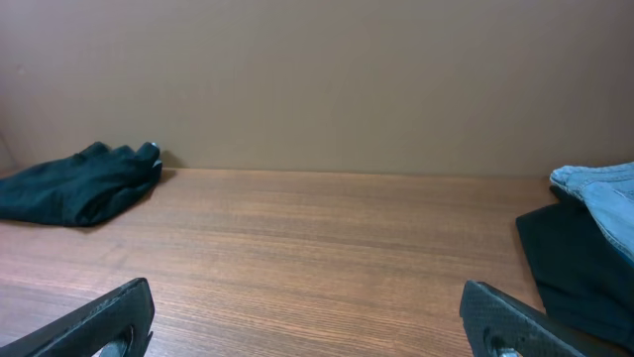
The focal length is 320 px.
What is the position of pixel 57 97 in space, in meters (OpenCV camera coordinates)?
(-0.600, -0.187, 0.745)

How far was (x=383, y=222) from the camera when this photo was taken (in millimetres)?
470

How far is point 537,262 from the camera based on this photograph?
1.169 ft

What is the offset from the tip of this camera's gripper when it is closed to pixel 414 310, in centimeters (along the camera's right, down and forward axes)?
(10.1, 9.9, 22.7)

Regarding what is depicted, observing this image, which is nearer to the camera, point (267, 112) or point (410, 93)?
point (410, 93)

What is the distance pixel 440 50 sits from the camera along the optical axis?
50.5cm

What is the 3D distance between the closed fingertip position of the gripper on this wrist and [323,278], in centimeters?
29.3

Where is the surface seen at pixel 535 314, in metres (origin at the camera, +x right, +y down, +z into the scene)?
(0.049, 0.031, 0.071)

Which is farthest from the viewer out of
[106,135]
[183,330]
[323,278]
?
[106,135]

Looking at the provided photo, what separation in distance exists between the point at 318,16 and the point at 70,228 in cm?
53.8

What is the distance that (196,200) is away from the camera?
584 mm

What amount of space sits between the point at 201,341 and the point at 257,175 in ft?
1.289

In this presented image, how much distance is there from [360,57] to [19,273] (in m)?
0.589

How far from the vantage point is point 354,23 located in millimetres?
519

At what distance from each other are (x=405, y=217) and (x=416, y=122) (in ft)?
0.610

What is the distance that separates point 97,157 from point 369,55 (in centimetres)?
63.4

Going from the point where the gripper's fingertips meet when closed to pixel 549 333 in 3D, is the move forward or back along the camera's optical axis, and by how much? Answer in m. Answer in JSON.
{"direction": "back", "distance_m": 0.032}

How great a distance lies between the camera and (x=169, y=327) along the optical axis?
32.7 cm

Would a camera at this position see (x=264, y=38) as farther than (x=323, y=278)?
Yes

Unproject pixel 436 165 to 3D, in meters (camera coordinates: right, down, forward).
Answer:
(0.226, -0.023, 0.593)

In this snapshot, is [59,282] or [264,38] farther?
[264,38]

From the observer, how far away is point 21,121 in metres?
0.809

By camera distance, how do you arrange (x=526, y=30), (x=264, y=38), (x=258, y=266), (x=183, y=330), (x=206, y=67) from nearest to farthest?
(x=183, y=330)
(x=258, y=266)
(x=526, y=30)
(x=264, y=38)
(x=206, y=67)

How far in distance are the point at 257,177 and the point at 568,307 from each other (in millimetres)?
522

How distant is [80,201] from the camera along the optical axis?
0.520 metres

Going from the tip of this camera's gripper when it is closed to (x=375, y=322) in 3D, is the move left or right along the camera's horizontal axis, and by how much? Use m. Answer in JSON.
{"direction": "right", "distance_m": 0.061}

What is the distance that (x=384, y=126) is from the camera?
0.584m
